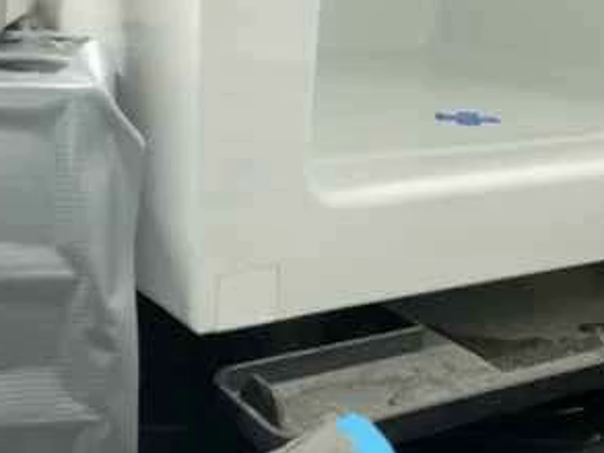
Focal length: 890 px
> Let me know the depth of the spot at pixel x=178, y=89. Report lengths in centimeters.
That's 22.3 cm.
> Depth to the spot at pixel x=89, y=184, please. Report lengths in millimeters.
Somewhere near 188 mm.
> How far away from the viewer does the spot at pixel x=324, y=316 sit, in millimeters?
About 278 mm.
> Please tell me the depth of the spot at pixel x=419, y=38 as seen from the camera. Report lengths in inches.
Around 22.9 in.
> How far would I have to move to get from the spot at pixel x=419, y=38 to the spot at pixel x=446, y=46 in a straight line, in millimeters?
18 mm
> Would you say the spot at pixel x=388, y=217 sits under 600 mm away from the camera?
yep
